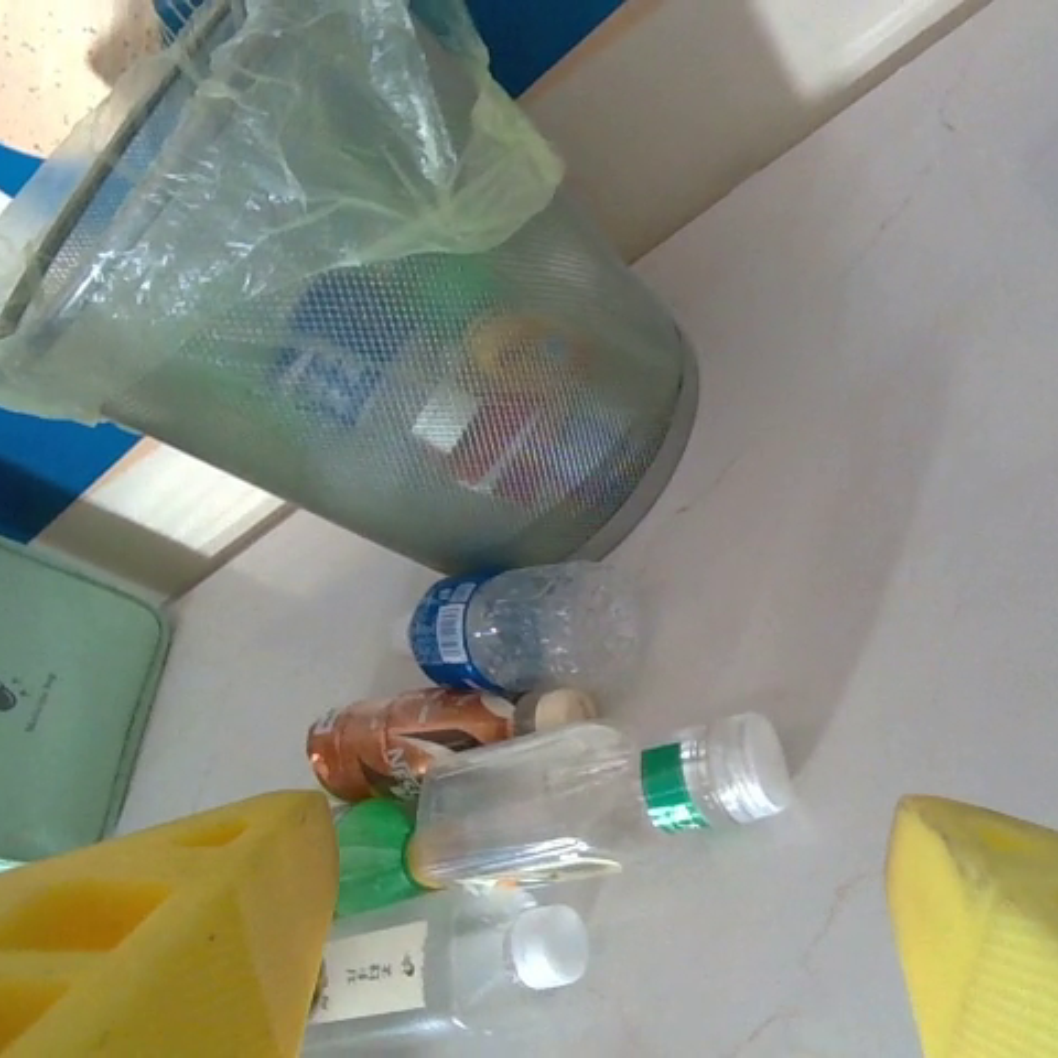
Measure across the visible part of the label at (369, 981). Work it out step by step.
Real size: about 3.3 cm
Edges: (362, 936), (374, 1014)
Size in pixels = sqrt((374 - 362)^2 + (1014 - 936)^2) = 79 px
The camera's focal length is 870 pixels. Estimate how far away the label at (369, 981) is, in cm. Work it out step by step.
Depth = focal length * real size / size in pixels = 870 * 3.3 / 79 = 36.3 cm
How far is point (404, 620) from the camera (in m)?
0.58
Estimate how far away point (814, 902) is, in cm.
32.2
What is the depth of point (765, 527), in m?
0.42
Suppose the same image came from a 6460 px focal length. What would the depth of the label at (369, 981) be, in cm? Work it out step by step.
Depth = focal length * real size / size in pixels = 6460 * 3.3 / 79 = 269.8 cm
